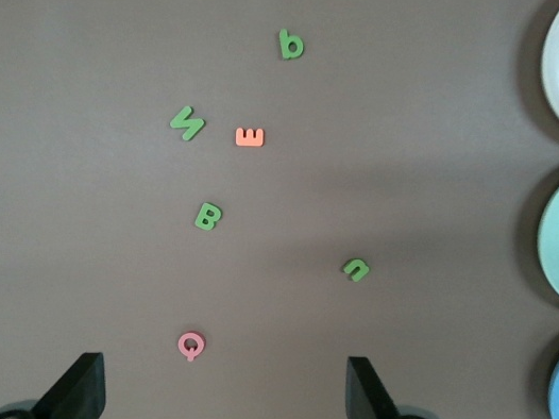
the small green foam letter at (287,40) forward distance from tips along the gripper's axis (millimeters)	327
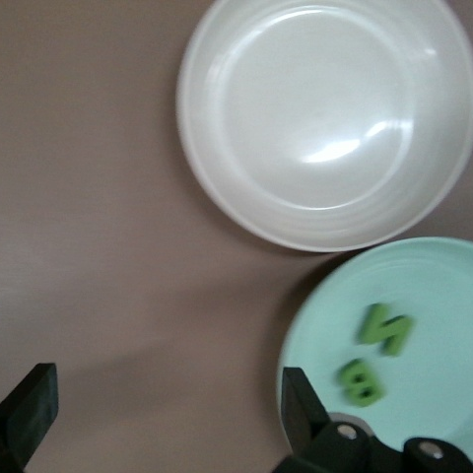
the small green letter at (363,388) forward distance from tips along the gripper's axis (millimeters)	104
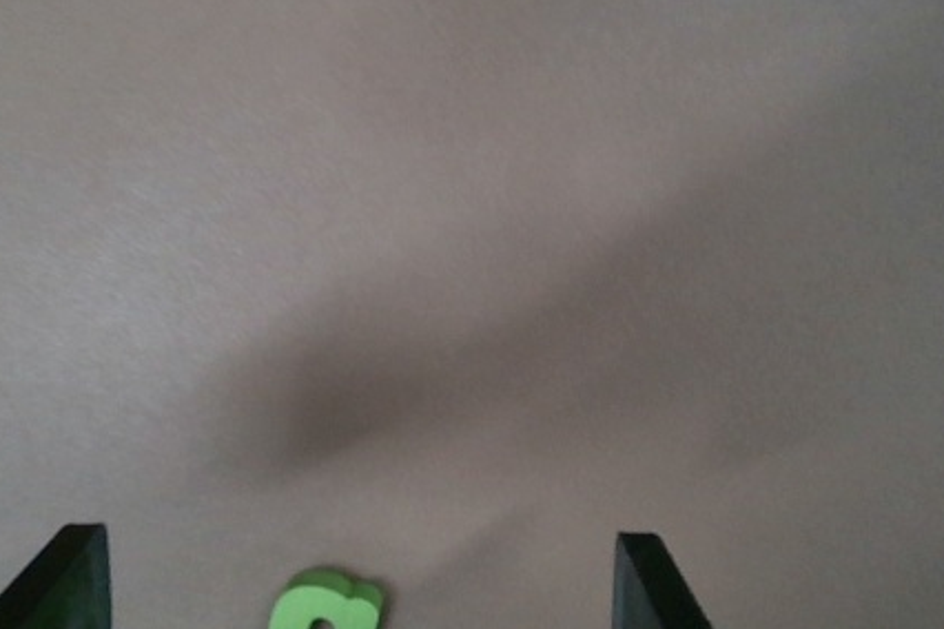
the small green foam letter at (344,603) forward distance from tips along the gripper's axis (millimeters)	26
